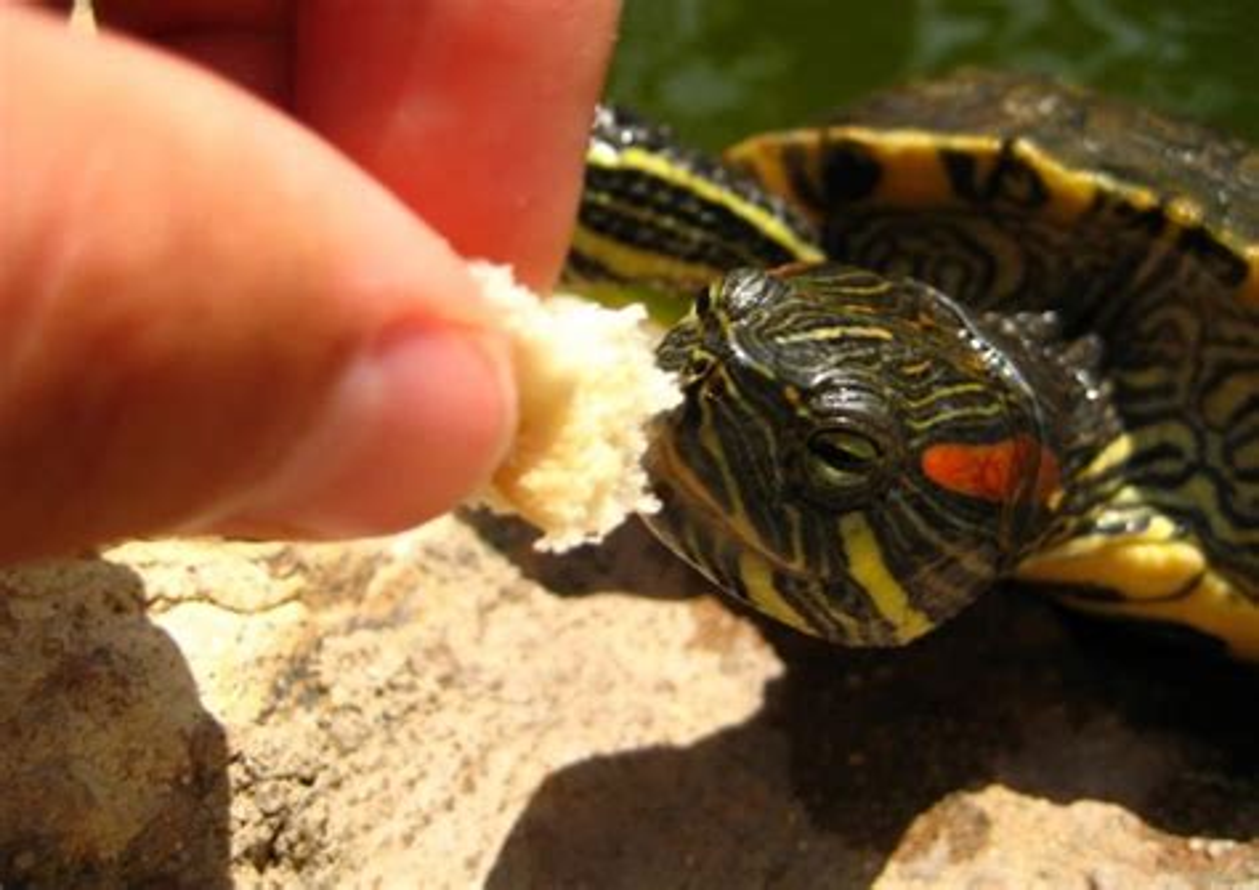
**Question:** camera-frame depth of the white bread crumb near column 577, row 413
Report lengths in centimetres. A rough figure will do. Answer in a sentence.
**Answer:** Looking through the camera, the white bread crumb near column 577, row 413 is about 17 centimetres away.

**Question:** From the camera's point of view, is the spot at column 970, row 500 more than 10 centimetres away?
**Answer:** Yes

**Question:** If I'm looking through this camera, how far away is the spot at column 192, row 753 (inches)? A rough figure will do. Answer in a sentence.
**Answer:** The estimated depth of the spot at column 192, row 753 from the camera is 8 inches.

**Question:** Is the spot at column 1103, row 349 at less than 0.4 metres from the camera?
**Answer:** Yes

